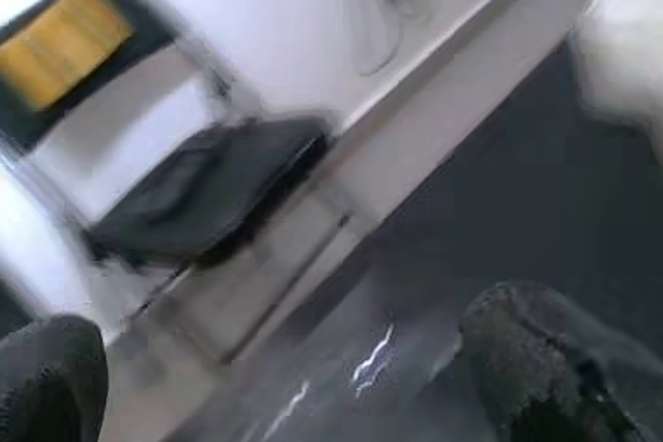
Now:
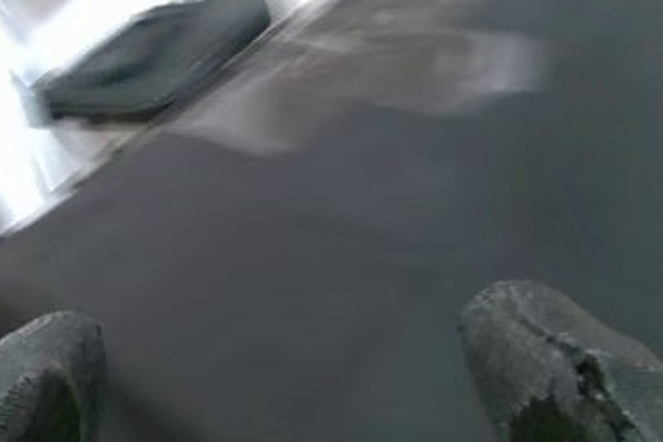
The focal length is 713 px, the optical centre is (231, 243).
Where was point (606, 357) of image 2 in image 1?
on the gripper
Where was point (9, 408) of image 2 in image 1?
on the gripper
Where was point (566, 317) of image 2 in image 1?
on the gripper
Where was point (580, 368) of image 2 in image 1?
on the gripper
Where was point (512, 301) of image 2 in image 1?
on the gripper
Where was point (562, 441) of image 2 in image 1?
on the gripper
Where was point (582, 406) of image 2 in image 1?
on the gripper
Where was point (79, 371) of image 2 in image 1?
on the gripper
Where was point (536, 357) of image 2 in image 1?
on the gripper
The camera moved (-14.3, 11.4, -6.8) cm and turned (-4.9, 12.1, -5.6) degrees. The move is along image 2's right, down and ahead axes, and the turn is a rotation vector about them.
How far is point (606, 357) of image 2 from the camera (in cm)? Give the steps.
Same point in image 1: it moves with the camera, so can't triangulate
Depth: about 7.2 cm
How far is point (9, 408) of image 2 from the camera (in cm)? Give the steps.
Same point in image 1: it moves with the camera, so can't triangulate
Depth: about 7.2 cm
